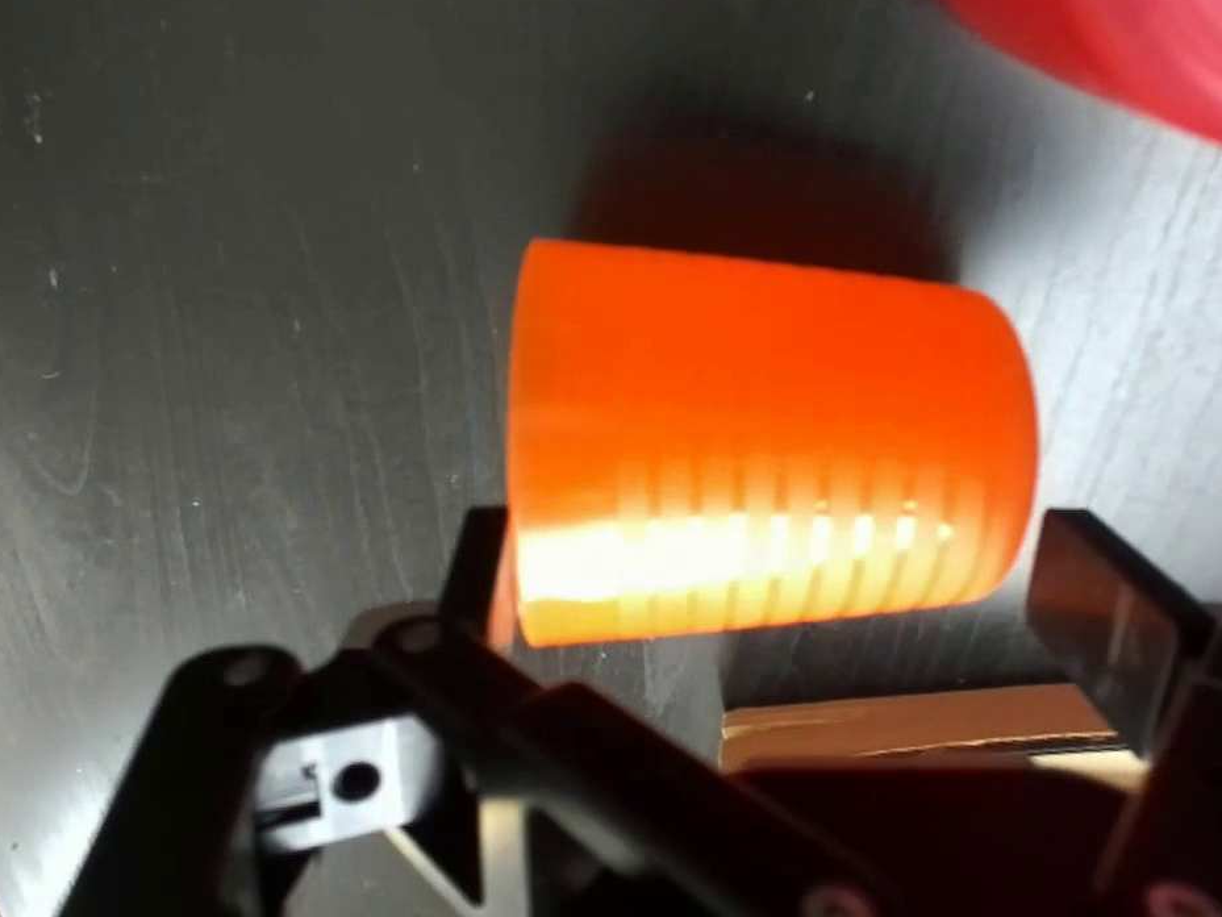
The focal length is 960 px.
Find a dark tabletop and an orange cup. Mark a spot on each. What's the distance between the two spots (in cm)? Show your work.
Dark tabletop: at (174, 363), depth: about 24.4 cm
Orange cup: at (772, 419), depth: about 14.3 cm
Offset across the image: about 13.3 cm
Depth offset = 24.4 - 14.3 = 10.1 cm
Distance = sqrt(offset across the image^2 + depth offset^2) = sqrt(13.3^2 + 10.1^2) = 16.7 cm
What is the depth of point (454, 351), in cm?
22.7
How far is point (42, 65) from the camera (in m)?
0.206
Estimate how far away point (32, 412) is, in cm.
26.3
